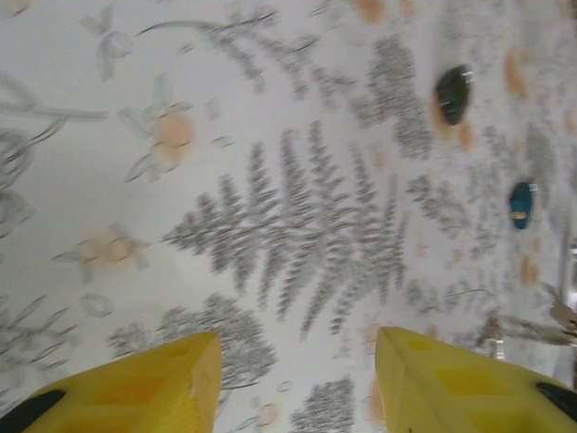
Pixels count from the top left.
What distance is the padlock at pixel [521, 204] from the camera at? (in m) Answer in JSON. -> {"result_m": 0.365}
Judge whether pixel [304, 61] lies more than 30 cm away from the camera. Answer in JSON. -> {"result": false}
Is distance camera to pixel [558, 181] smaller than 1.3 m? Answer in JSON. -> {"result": true}
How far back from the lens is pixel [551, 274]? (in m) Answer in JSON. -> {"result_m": 0.506}
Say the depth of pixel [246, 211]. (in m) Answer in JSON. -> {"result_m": 0.147}
